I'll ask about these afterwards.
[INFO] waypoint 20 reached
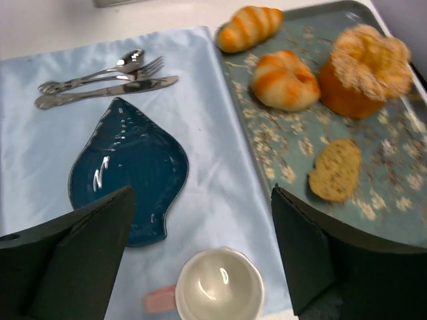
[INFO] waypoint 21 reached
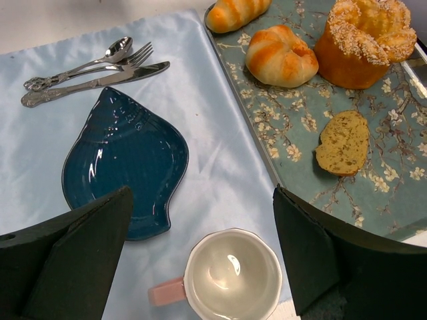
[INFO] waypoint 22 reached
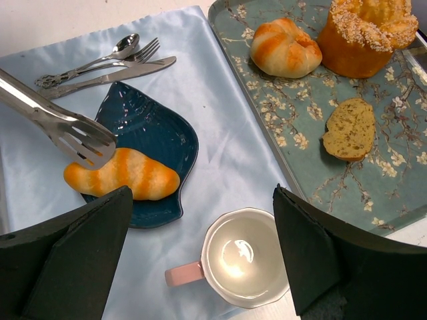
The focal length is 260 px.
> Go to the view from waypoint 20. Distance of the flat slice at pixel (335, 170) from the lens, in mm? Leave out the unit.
368
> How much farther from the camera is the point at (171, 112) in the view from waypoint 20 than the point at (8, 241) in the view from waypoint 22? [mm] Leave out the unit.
347
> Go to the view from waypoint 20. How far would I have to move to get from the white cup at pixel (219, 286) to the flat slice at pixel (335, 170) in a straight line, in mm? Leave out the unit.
224
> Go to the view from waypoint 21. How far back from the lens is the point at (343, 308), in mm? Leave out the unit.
74
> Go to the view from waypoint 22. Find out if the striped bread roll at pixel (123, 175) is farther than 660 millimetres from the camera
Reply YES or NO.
NO
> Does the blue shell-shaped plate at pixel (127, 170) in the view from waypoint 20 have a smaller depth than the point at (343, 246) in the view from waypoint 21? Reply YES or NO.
NO
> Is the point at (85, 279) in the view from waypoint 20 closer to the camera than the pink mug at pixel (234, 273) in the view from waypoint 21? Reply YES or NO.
YES
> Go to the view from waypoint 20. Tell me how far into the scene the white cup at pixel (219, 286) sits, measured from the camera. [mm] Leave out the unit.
334
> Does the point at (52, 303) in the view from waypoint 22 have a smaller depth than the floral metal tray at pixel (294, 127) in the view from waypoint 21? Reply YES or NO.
YES
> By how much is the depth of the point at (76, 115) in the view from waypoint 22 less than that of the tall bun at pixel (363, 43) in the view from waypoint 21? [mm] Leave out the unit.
71
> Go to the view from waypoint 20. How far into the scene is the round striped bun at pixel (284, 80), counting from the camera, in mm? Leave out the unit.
386
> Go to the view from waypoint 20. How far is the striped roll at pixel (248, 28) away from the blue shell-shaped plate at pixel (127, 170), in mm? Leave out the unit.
296
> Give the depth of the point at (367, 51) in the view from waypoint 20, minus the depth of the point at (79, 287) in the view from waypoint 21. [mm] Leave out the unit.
293
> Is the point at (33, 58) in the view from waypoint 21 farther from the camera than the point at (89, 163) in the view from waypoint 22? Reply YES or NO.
YES
